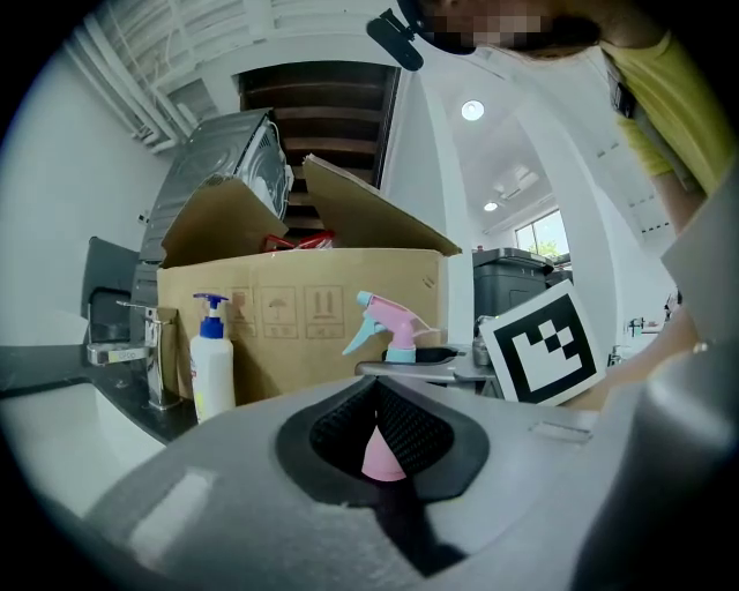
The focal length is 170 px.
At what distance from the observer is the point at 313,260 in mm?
213

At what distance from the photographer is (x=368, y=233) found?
1.062ft

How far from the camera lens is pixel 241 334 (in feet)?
0.679

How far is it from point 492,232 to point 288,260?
915.2 centimetres

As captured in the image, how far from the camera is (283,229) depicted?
2.050ft

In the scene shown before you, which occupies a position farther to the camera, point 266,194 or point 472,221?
point 472,221

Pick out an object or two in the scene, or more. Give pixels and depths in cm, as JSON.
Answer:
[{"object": "bottle", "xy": [388, 328], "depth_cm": 17.9}]

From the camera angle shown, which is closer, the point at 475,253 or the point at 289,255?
the point at 289,255

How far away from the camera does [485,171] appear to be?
422.3 cm

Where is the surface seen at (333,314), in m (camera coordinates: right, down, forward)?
(-0.049, 0.027, 0.217)

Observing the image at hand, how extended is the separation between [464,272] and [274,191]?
40.41 inches

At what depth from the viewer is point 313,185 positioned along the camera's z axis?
0.248 meters

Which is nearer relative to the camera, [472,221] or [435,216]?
[435,216]

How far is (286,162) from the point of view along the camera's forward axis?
91.4 centimetres

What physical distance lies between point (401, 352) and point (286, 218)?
2.093 metres

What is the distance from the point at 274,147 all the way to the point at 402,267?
105.8 cm

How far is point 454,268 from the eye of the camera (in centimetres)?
51.2

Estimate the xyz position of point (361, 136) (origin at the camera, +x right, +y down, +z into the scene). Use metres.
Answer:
(-0.083, -1.372, 1.223)
